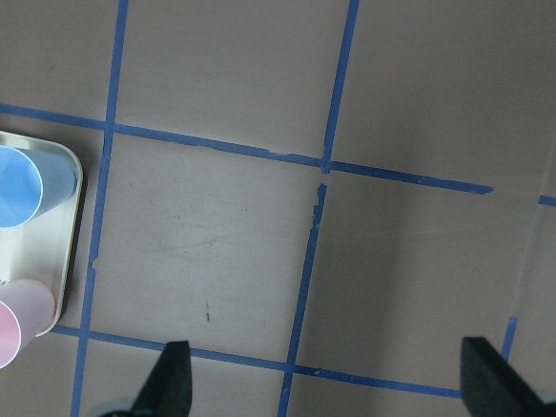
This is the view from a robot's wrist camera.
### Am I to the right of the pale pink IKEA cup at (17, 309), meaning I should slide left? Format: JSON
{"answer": true}

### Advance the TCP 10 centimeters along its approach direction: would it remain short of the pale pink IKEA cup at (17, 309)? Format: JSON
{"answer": true}

